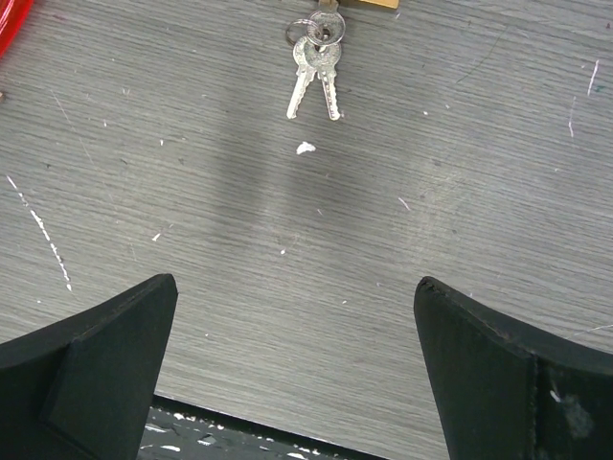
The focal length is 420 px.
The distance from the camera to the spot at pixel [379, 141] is 0.230 meters.
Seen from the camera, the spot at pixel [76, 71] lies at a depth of 0.230 meters.
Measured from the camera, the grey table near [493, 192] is 0.234 meters away.
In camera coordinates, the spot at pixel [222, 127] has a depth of 0.233 meters.
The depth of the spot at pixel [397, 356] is 0.265 meters.
